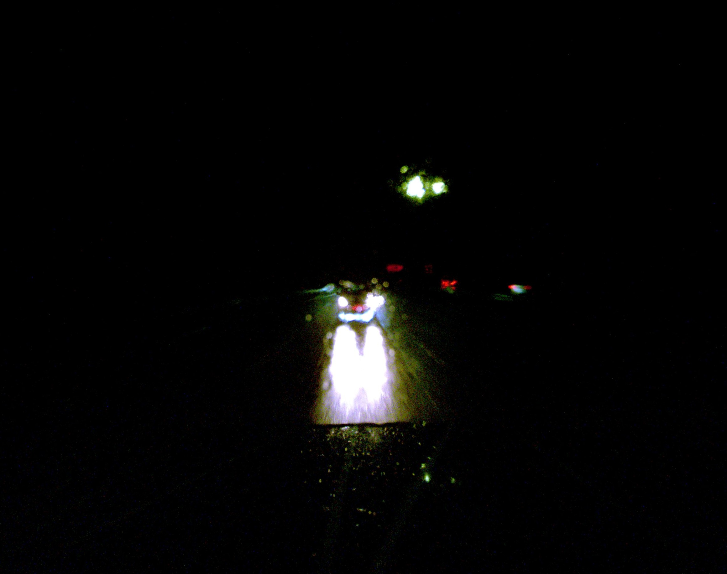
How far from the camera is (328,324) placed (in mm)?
10859

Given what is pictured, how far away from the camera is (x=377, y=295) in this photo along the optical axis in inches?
485

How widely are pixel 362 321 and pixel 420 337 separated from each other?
3.38 meters

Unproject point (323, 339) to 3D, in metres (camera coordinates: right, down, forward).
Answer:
(-1.13, 1.49, 8.05)

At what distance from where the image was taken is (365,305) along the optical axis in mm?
11662

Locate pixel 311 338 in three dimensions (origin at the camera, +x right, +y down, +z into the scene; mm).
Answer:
(-1494, 1483, 8282)

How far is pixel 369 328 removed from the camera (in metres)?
9.74

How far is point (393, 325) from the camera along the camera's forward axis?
10.2 m

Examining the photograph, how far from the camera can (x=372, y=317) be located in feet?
39.4

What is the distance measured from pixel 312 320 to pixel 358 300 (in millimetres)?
2061

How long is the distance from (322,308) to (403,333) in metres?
8.83

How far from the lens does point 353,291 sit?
11.7 m

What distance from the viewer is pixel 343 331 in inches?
431

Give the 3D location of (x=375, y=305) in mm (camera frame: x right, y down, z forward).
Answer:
(507, 751, 11865)

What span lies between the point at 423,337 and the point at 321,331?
10.9 feet

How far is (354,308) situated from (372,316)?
118 cm

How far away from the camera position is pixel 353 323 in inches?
433

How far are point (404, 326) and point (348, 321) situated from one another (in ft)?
7.53
